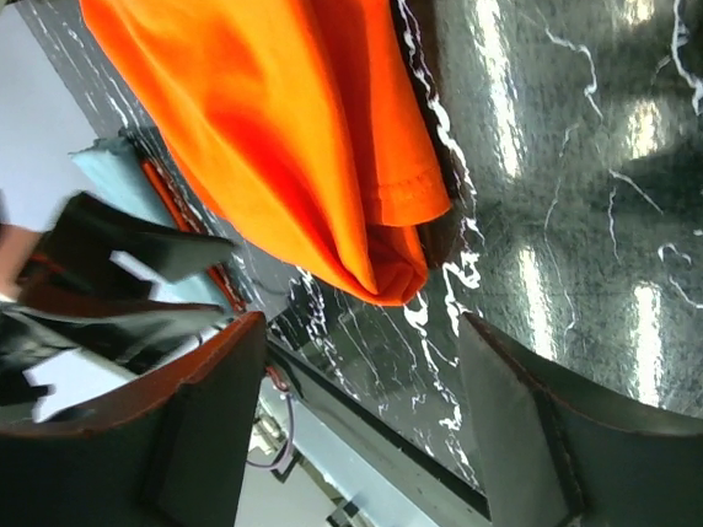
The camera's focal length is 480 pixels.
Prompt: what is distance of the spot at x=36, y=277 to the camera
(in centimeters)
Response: 31.8 centimeters.

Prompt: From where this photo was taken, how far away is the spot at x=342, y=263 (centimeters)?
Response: 21.2 centimeters.

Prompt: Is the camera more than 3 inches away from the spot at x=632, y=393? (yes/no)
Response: Yes.

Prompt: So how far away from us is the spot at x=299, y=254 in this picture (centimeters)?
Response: 23.3 centimeters.

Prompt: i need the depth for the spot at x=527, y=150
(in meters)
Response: 0.146 meters.

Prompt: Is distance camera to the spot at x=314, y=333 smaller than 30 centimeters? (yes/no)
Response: No.

